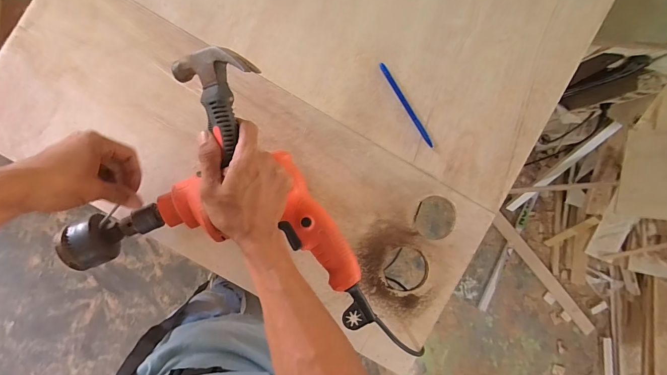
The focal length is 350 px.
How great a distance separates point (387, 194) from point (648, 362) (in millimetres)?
1455

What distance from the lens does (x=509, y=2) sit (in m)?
0.530

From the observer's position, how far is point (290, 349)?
31.9 centimetres

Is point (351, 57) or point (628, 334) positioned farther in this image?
point (628, 334)

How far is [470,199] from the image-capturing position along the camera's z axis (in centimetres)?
50.5

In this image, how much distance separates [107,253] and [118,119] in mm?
180

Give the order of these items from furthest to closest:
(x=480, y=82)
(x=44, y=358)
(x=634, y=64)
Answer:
(x=44, y=358) → (x=634, y=64) → (x=480, y=82)

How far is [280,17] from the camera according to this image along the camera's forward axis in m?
0.487

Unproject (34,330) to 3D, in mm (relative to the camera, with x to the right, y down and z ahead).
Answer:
(-1067, 511, 1157)

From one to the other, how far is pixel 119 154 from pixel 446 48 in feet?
1.510

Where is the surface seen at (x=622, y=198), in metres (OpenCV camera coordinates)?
(0.814, 0.033, 1.028)

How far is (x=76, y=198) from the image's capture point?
339 mm

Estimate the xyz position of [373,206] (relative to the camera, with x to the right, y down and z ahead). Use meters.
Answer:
(0.054, 0.027, 0.492)

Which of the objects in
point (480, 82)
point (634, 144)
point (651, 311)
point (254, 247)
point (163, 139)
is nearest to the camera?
point (254, 247)

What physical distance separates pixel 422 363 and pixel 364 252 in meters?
1.044

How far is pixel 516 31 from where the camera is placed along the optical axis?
0.531m

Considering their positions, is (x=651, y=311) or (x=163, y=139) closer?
(x=163, y=139)

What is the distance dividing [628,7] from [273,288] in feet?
2.161

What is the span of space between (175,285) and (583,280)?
155.3 centimetres

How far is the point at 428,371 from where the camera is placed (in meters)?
1.309

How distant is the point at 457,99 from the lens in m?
0.515

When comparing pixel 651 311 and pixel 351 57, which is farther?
pixel 651 311

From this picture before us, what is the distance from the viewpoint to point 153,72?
463 mm
